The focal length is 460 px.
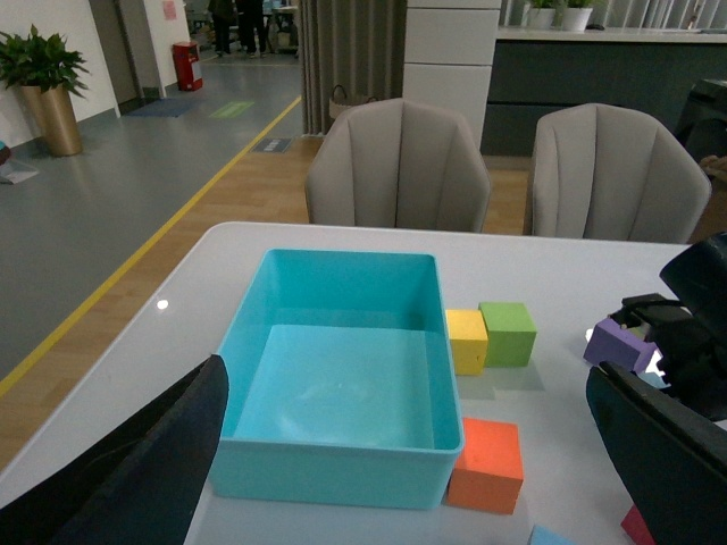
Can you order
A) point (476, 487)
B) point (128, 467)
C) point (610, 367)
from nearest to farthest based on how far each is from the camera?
1. point (128, 467)
2. point (610, 367)
3. point (476, 487)

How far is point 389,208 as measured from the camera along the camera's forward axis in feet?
3.33

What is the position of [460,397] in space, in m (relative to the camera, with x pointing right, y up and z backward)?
(0.117, -0.143, -0.542)

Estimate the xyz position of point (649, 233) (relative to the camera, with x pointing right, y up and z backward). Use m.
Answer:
(0.637, 0.101, -1.000)

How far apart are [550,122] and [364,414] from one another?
0.78 metres

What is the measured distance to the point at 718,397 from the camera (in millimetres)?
363

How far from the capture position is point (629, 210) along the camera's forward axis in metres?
1.00

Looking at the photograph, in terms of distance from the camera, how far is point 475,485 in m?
0.40

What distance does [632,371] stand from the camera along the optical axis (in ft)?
1.79

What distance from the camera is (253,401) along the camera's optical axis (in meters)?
0.53

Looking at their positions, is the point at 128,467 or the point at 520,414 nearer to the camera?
the point at 128,467

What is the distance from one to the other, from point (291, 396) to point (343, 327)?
14.6 cm

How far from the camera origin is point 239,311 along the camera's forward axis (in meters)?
0.51

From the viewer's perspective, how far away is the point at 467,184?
3.198 feet

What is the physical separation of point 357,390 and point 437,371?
0.11 meters

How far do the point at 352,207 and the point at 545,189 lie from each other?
420mm

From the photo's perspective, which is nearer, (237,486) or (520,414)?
(237,486)
